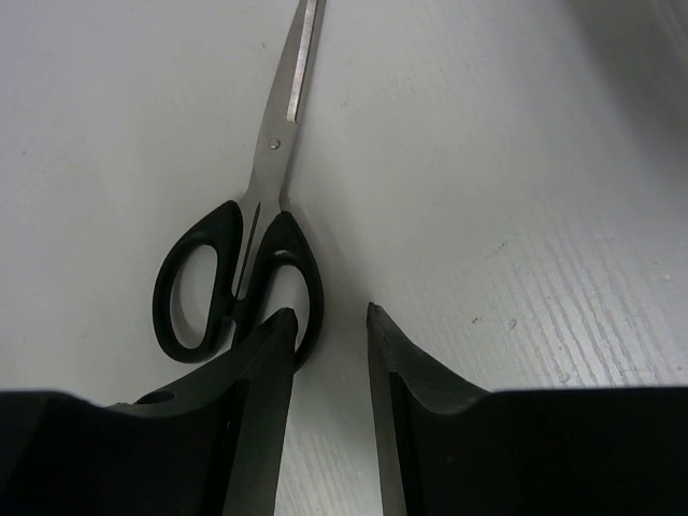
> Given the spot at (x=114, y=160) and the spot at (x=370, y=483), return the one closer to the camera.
the spot at (x=370, y=483)
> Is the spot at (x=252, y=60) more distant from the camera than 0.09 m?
yes
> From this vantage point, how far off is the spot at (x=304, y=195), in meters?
about 0.156 m
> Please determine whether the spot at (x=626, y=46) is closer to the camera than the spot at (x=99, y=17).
yes
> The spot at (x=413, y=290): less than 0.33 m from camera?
yes
